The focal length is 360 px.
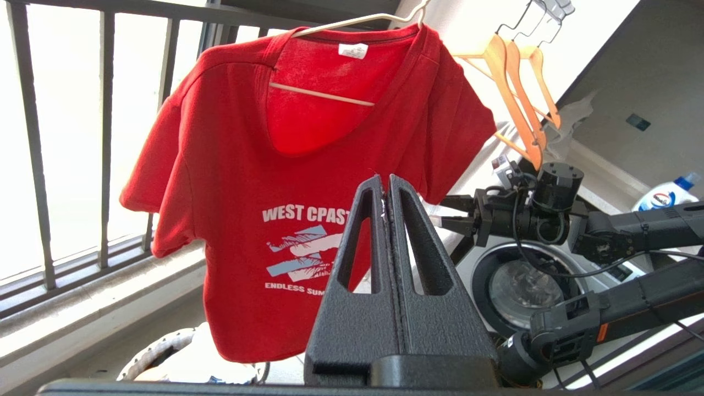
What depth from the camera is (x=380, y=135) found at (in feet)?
1.389

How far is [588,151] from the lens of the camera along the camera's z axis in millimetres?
1689

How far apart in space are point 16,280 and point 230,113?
92.7cm

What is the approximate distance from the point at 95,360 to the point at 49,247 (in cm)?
49.2

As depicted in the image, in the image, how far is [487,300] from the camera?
150.9 centimetres

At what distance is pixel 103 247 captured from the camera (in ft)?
3.200

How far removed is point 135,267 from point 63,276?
187 mm

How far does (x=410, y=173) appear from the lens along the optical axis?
1.555 feet

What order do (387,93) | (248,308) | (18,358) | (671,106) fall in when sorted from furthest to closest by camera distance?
(671,106), (18,358), (248,308), (387,93)

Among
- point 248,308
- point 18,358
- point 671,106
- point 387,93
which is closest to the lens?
point 387,93

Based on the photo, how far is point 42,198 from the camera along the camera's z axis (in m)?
0.772

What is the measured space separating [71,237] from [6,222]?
7.30 inches

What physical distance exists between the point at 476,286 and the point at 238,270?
1226 millimetres

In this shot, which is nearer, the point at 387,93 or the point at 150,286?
the point at 387,93

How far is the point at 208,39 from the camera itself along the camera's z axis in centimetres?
87.5

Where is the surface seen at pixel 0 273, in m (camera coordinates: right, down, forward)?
(-0.857, 0.178, 0.863)

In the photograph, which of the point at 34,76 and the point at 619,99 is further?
the point at 619,99

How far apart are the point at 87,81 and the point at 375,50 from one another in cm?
66.0

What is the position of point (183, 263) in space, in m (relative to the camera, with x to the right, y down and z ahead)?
(-0.574, 0.211, 1.206)

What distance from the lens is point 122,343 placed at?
1.187m

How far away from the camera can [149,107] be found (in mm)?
871

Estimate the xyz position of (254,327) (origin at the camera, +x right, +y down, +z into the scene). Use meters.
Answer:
(-0.152, 0.197, 0.554)

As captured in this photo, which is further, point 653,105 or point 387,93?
point 653,105
